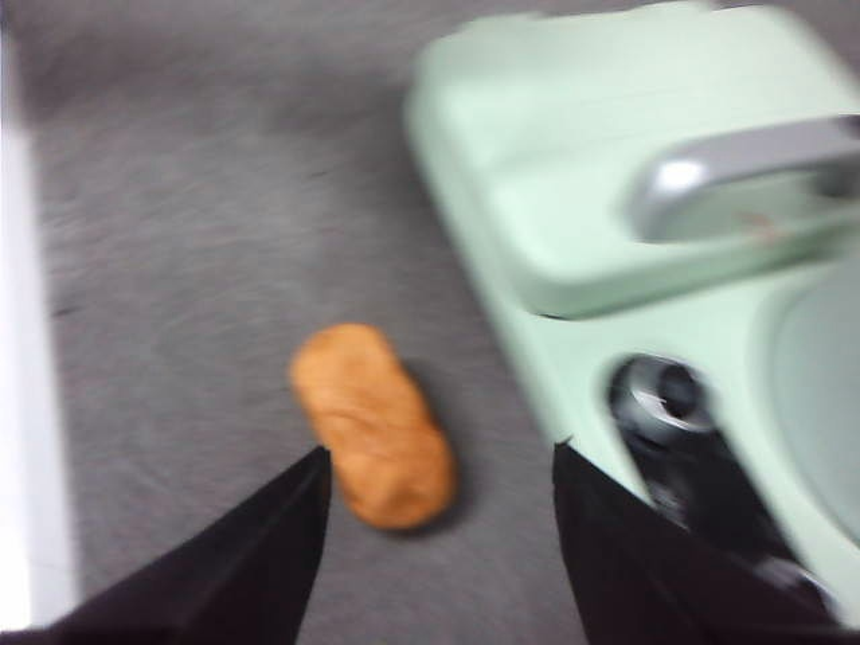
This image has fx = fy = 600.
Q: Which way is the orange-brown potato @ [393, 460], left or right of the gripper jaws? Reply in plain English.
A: To bring the tool in line with the orange-brown potato @ [393, 460], nudge it left.
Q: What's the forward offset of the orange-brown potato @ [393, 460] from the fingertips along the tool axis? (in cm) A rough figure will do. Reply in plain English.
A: Moving straight along its axis, the tool tip reaches the level of the orange-brown potato @ [393, 460] after 11 centimeters.
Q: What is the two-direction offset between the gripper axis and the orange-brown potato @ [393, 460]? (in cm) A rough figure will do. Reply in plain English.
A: The in-plane displacement from the gripper axis to the orange-brown potato @ [393, 460] amounts to 2 centimeters to the left and 8 centimeters down.
